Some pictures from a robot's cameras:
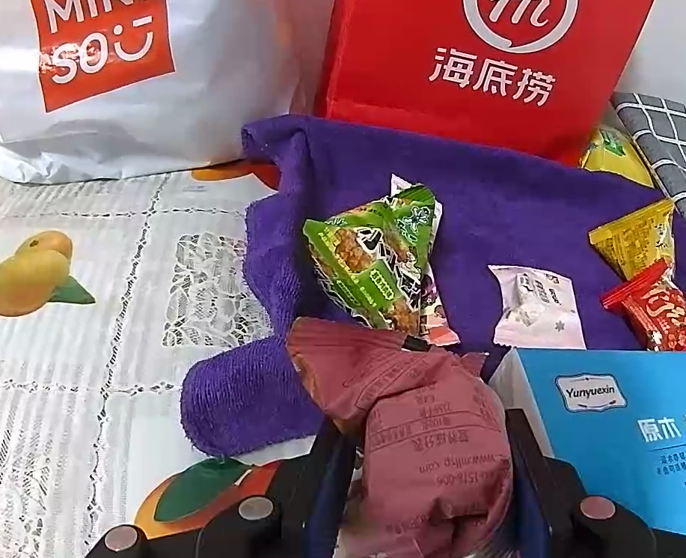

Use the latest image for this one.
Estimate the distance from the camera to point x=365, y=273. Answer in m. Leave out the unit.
0.177
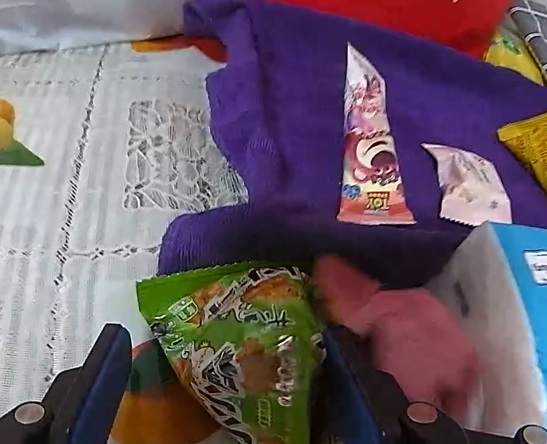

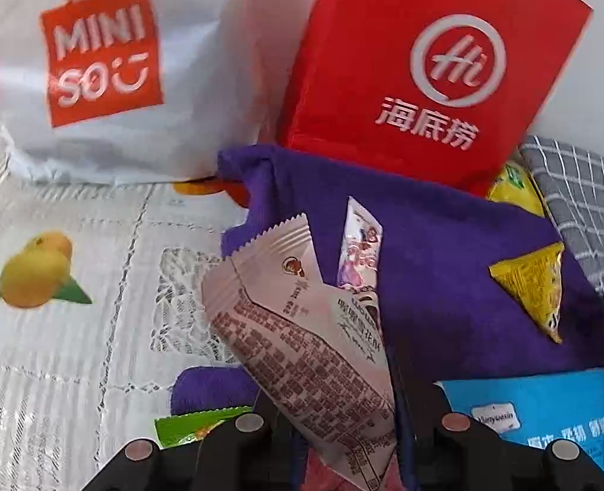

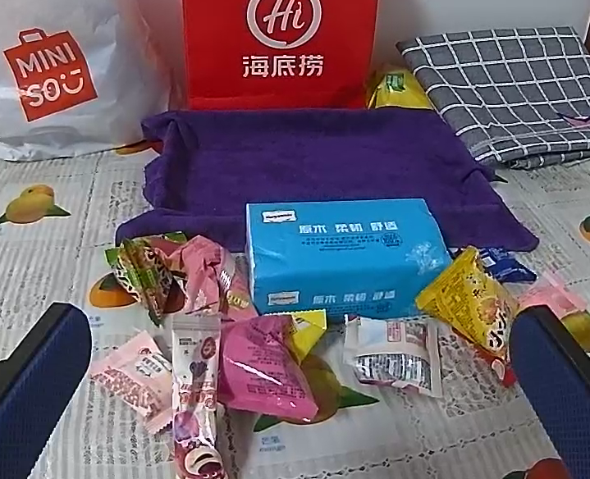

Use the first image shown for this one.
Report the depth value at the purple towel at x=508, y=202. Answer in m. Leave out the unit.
0.335
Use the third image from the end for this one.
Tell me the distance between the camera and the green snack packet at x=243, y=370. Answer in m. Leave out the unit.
0.101
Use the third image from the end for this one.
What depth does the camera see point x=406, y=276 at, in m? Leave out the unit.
0.172
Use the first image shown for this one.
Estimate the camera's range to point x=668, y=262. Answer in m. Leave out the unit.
0.256
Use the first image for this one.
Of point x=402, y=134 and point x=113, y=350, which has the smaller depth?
point x=113, y=350
